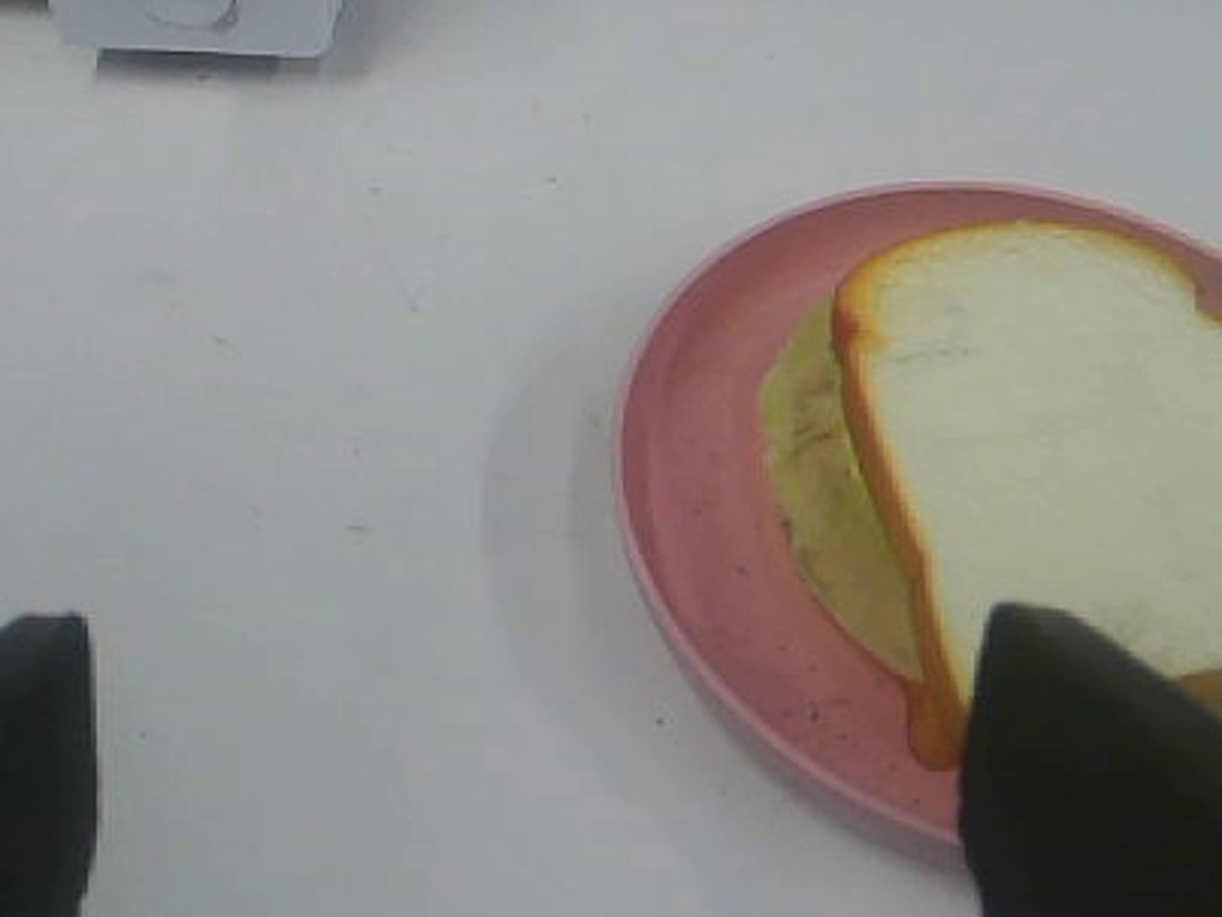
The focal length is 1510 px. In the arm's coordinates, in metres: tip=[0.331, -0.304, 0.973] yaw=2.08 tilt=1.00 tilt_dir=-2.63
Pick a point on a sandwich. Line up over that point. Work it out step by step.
Sandwich: at (1093, 476)
Spot straight below the gripper: below the image
Gap right in the image ~ 0.140 m
Gap up in the image ~ 0.140 m
Image right, in the arm's axes = (cos(yaw), sin(yaw)) = (cos(2.08), sin(2.08)) = (-0.487, 0.873)
Image up, in the arm's axes = (-sin(yaw), cos(yaw)) = (-0.873, -0.487)
Move = gap right * image right + gap up * image up = 0.140 * (-0.487, 0.873) + 0.140 * (-0.873, -0.487) = (-0.190, 0.054) m
Target = tip + move = (0.331, -0.304) + (-0.190, 0.054) = (0.141, -0.250) m
Length of the move = sqrt((-0.190)**2 + 0.054**2) = 0.198 m
Lined up before the move (within 0.02 m)? 0.198 >= 0.02, so no
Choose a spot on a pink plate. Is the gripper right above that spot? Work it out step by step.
Pink plate: at (700, 537)
Spot straight below the gripper: below the image
Gap right in the image ~ 0.051 m
Gap up in the image ~ 0.149 m
Image right, in the arm's axes = (cos(yaw), sin(yaw)) = (cos(2.08), sin(2.08)) = (-0.487, 0.873)
Image up, in the arm's axes = (-sin(yaw), cos(yaw)) = (-0.873, -0.487)
Move = gap right * image right + gap up * image up = 0.051 * (-0.487, 0.873) + 0.149 * (-0.873, -0.487) = (-0.155, -0.028) m
Target = tip + move = (0.331, -0.304) + (-0.155, -0.028) = (0.176, -0.332) m
Length of the move = sqrt((-0.155)**2 + (-0.028)**2) = 0.158 m
Lined up (within 0.02 m)? 0.158 >= 0.02, so no
